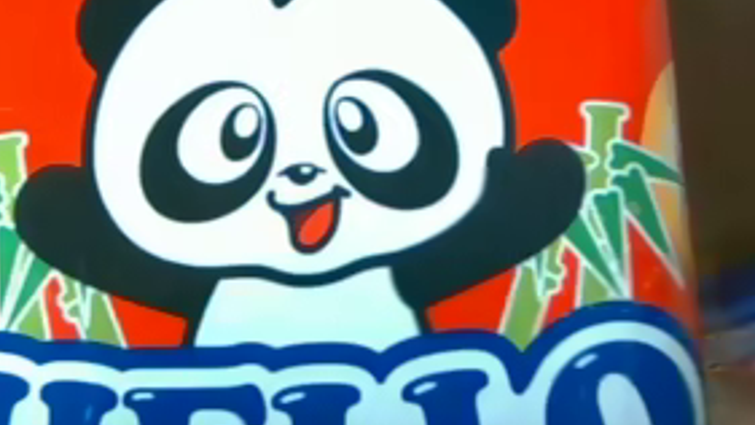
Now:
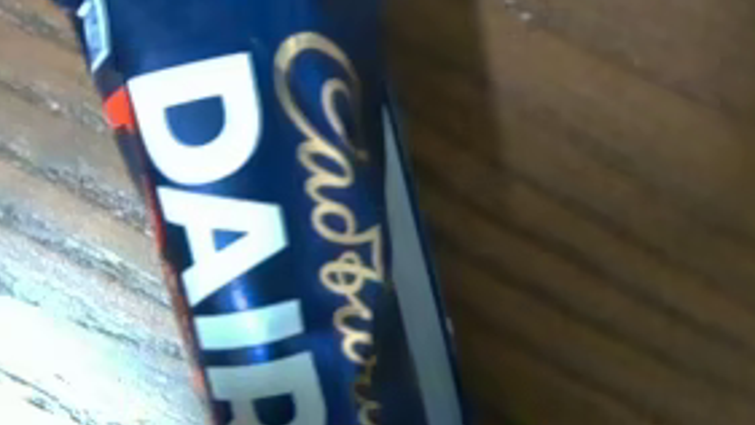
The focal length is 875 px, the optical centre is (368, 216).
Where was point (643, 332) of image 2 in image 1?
out of view
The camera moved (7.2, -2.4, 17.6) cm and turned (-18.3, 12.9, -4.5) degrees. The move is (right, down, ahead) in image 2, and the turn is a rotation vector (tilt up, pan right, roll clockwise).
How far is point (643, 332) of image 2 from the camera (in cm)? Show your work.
In image 1: out of view, so can't triangulate
Estimated depth ≈ 9.6 cm
